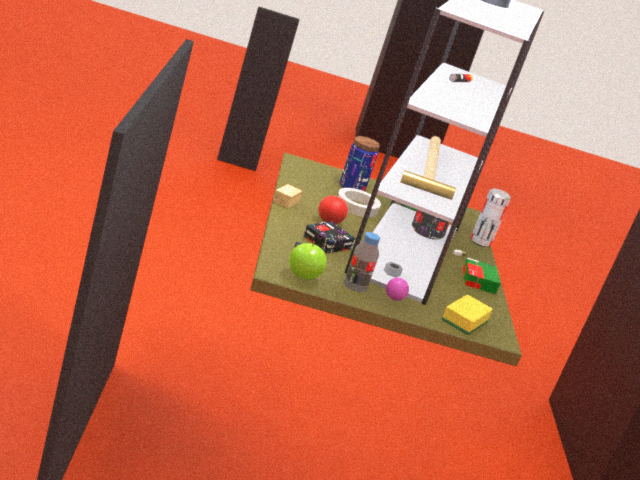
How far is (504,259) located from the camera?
4.373 metres

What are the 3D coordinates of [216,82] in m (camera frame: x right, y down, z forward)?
(-0.591, -0.900, 5.487)

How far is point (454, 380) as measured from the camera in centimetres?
326.3

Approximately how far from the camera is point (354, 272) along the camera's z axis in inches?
73.52

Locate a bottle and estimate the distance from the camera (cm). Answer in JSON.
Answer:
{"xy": [363, 263], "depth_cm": 185.4}

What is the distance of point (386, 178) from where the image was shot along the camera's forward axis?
76.39 inches

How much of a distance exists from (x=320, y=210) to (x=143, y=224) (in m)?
0.554

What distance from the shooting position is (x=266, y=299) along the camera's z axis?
338.2cm

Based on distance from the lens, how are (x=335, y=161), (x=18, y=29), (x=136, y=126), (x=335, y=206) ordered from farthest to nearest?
(x=18, y=29)
(x=335, y=161)
(x=335, y=206)
(x=136, y=126)

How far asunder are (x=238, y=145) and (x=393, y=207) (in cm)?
216.3

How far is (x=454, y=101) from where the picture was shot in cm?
191.1

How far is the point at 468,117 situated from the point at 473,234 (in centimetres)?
51.8

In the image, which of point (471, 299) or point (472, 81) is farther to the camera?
point (472, 81)

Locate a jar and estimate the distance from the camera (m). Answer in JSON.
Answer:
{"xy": [359, 163], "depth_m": 2.317}

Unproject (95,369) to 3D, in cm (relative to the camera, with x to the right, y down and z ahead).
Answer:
(-54.2, 31.2, 231.7)

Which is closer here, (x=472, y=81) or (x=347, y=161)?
(x=472, y=81)

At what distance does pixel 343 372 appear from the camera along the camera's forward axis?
3.099 m

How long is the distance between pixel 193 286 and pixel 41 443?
1.021 meters

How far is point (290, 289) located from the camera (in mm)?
1815
